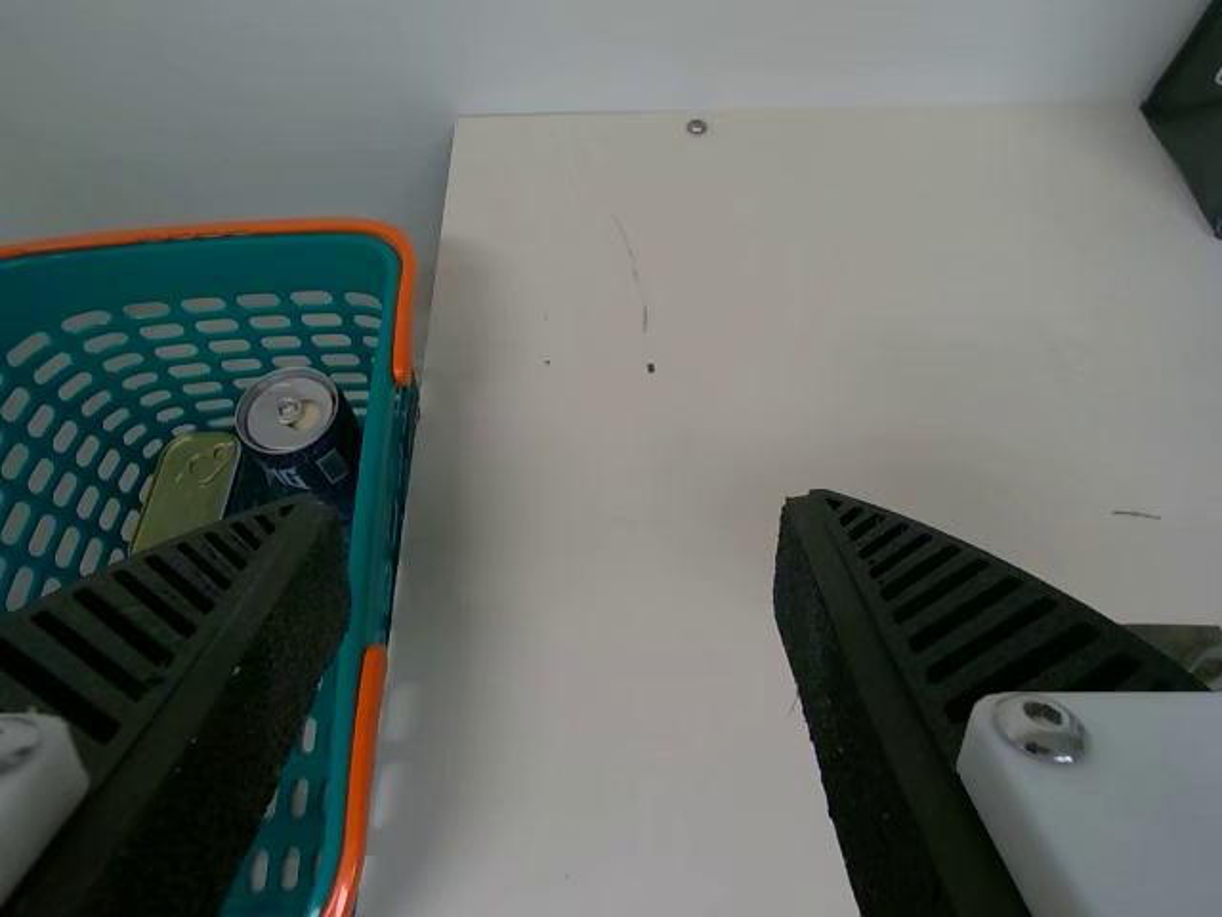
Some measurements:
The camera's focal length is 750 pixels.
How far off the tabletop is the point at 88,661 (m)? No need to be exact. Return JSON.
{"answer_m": 0.26}

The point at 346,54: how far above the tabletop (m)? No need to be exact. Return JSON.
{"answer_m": 0.05}

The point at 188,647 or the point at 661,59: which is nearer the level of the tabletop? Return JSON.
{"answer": "point at 661,59"}

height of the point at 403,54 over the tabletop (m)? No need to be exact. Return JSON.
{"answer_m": 0.05}

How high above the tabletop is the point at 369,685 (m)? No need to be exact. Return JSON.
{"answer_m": 0.06}

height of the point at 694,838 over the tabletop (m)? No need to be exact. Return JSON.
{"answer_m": 0.00}

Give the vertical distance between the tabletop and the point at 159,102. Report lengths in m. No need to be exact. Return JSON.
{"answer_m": 0.02}

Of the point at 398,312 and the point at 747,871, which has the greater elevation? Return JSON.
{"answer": "point at 398,312"}

